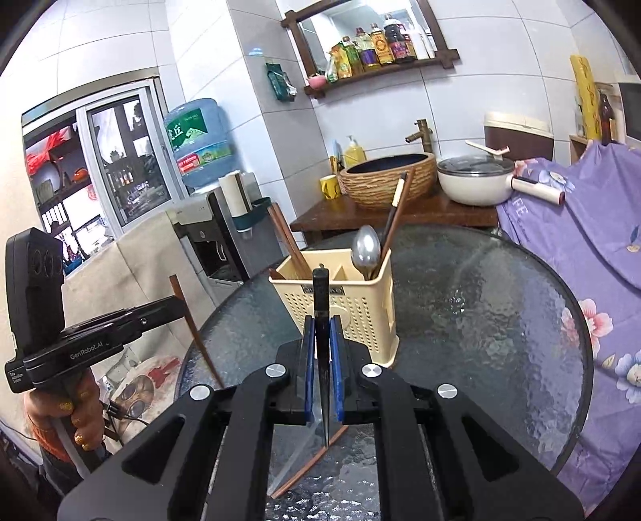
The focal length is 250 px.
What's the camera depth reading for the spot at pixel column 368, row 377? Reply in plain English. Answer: It's about 7.4 centimeters away.
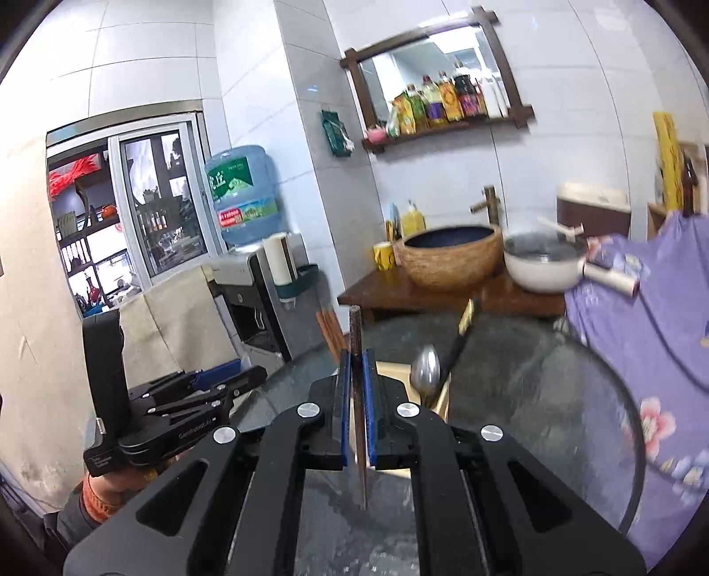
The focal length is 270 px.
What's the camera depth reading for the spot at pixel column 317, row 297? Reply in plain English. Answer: It's about 119.3 centimeters away.
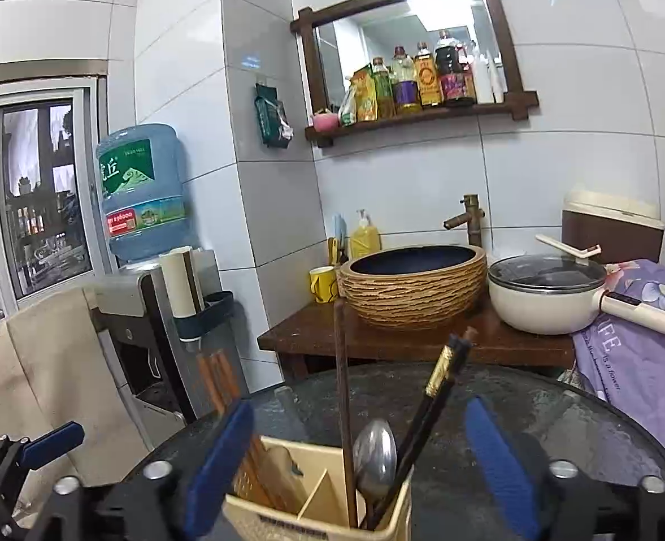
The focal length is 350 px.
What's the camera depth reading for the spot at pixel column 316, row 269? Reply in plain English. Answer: It's about 117.2 centimeters away.
